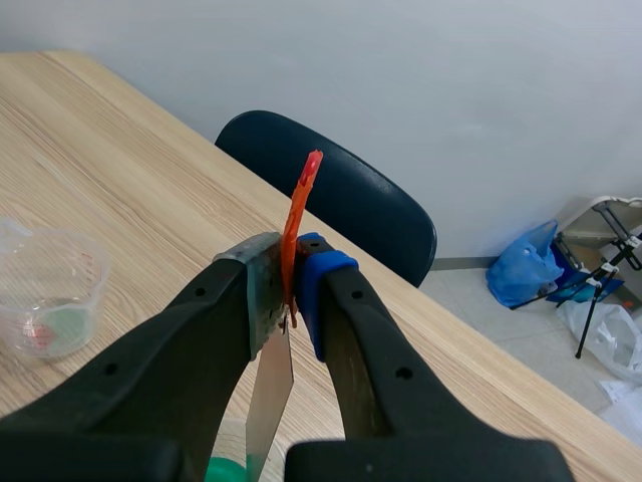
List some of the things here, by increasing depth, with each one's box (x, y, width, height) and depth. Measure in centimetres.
- clear plastic cup: [205, 417, 81, 65]; 33.2 cm
- clear plastic cup: [0, 218, 109, 139]; 39.0 cm
- dark blue chair: [216, 110, 220, 176]; 66.3 cm
- white plastic bag: [557, 301, 85, 83]; 159.6 cm
- blue plastic bag: [487, 221, 77, 85]; 175.3 cm
- black tripod: [511, 202, 131, 156]; 184.8 cm

